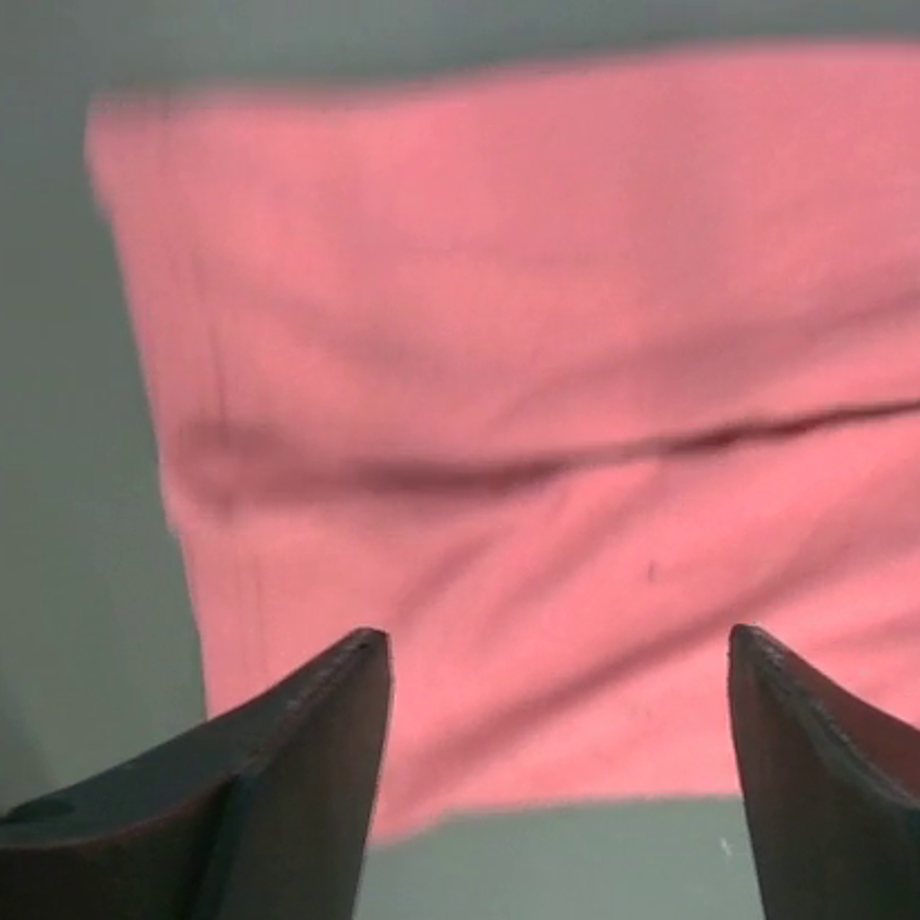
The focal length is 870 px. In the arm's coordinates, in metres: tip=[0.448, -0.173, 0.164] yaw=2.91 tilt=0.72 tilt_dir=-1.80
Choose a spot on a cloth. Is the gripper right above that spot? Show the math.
Cloth: pixel (718, 446)
Spot straight below the gripper: (563, 533)
Error right in the picture ≈ 0.049 m
Error up in the picture ≈ 0.027 m
Picture right, in the arm's axes = (cos(yaw), sin(yaw)) = (cos(2.91), sin(2.91)) = (-0.973, 0.230)
Picture up, in the arm's axes = (-sin(yaw), cos(yaw)) = (-0.230, -0.973)
Move = error right · picture right + error up · picture up = 0.049 · (-0.973, 0.230) + 0.027 · (-0.230, -0.973) = (-0.054, -0.015) m
Goal = tip + move = (0.448, -0.173) + (-0.054, -0.015) = (0.394, -0.188) m
Distance to move = √((-0.054)² + (-0.015)²) = 0.056 m
Lined up (within 0.02 m)? 0.056 ≥ 0.02, so no
